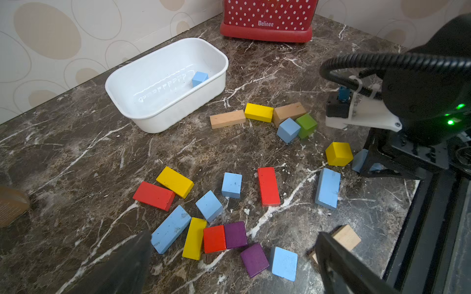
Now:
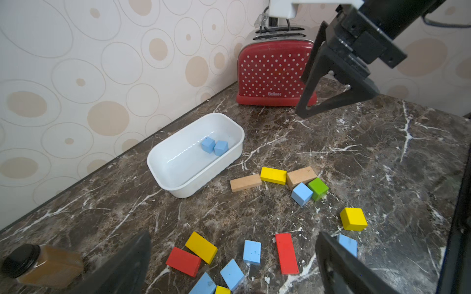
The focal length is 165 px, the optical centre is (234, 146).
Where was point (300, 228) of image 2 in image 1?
[284, 164]
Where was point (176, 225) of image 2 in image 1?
[146, 161]
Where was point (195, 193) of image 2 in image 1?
[168, 129]
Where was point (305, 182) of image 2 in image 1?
[293, 118]
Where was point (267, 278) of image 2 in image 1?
[247, 210]
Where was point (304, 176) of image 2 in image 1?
[293, 112]
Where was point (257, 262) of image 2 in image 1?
[237, 193]
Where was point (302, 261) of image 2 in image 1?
[284, 193]
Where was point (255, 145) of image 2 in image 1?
[240, 81]
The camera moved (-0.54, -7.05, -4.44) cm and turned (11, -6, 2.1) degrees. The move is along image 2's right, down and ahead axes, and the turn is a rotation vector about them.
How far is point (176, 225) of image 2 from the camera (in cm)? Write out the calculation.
In image 1: (146, 161)
Lens distortion: small, but non-square pixels can throw off triangulation
Estimated depth ≈ 36.8 cm
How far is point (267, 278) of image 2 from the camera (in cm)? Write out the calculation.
In image 1: (247, 210)
Lens distortion: small, but non-square pixels can throw off triangulation
Estimated depth ≈ 28.9 cm
